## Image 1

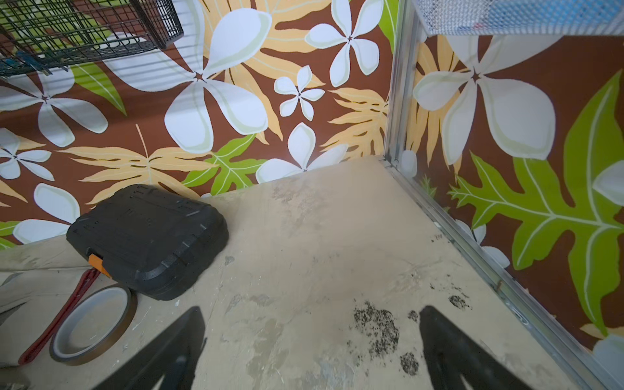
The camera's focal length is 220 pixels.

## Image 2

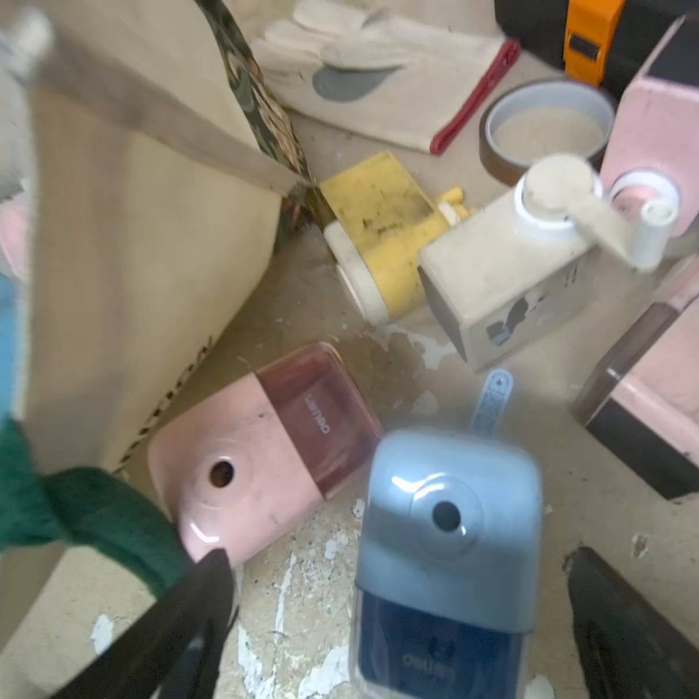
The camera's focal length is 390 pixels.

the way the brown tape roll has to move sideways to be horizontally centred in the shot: left.
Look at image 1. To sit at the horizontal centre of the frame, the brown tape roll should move right.
